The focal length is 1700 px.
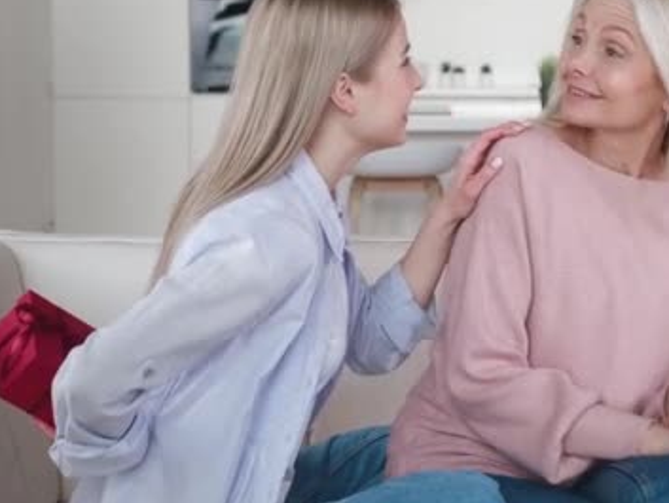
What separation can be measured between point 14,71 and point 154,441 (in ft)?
20.5

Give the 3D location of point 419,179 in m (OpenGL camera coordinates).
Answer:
(0.30, 0.25, -6.01)

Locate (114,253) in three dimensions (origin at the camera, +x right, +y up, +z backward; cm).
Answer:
(-33, 0, -256)

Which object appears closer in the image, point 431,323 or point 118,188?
point 431,323

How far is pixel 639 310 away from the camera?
2.05 m

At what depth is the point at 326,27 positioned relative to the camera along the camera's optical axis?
1938mm

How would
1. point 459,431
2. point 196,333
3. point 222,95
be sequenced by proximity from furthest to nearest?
1. point 222,95
2. point 459,431
3. point 196,333

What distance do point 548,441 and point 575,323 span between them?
0.16m

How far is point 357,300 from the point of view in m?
2.15

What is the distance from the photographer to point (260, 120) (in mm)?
1913

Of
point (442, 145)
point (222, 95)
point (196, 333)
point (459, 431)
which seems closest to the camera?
point (196, 333)

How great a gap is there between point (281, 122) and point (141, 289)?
2.27ft

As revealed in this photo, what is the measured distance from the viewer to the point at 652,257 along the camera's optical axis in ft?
6.78

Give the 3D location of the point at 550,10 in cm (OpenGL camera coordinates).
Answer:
(96, 107, -752)

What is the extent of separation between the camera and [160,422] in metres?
1.78

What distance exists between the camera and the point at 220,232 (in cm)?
178

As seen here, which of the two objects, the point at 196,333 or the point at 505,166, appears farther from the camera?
the point at 505,166

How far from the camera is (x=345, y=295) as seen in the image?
1981 millimetres

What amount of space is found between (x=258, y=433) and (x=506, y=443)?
333 millimetres

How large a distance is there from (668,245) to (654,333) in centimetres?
11

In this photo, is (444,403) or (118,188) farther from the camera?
(118,188)

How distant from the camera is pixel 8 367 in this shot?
175 cm

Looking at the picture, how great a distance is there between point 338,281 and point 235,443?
0.26 m
